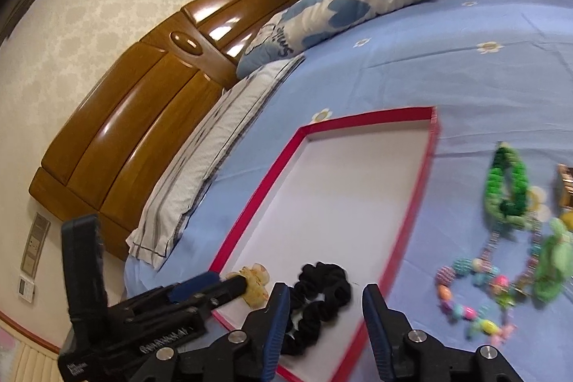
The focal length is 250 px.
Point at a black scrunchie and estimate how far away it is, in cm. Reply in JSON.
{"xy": [320, 304], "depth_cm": 17.9}
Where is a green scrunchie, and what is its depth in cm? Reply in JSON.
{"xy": [506, 182], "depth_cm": 15.4}
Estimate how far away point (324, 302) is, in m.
0.18
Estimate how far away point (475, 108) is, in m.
0.22
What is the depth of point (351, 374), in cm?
15.4
